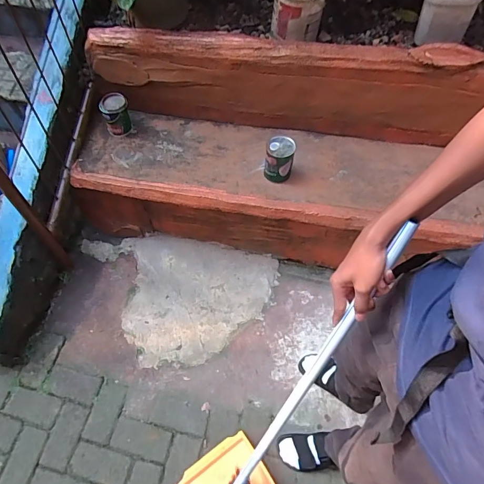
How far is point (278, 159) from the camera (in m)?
1.291
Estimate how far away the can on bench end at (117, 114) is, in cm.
152.2
